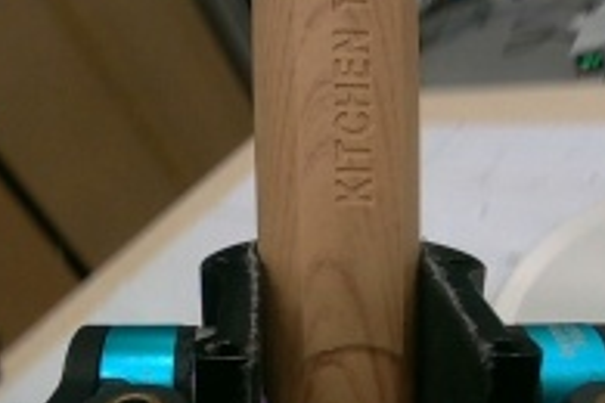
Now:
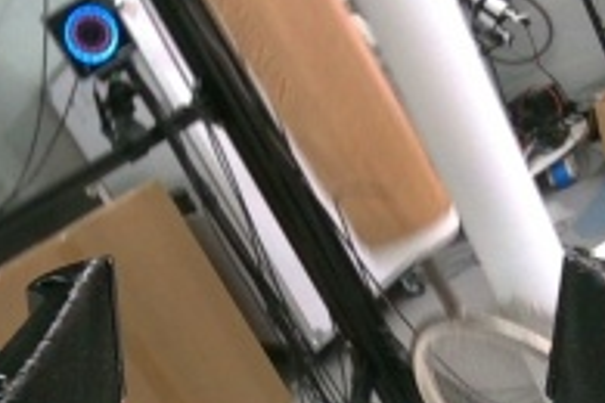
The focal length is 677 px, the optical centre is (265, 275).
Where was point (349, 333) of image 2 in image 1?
hidden
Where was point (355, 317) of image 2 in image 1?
hidden
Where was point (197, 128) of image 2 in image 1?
out of view
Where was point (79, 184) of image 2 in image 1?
out of view
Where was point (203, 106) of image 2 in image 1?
out of view
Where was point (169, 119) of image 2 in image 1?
out of view
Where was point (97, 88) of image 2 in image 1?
out of view
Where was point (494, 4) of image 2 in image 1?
out of view
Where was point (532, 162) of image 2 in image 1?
out of view
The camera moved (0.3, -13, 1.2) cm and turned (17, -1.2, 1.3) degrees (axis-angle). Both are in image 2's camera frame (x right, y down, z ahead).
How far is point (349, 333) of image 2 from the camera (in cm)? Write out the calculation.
Match in image 1: hidden, so can't triangulate
Depth ≈ 152.1 cm
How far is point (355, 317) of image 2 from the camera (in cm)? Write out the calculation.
Match in image 1: hidden, so can't triangulate
Depth ≈ 150.0 cm
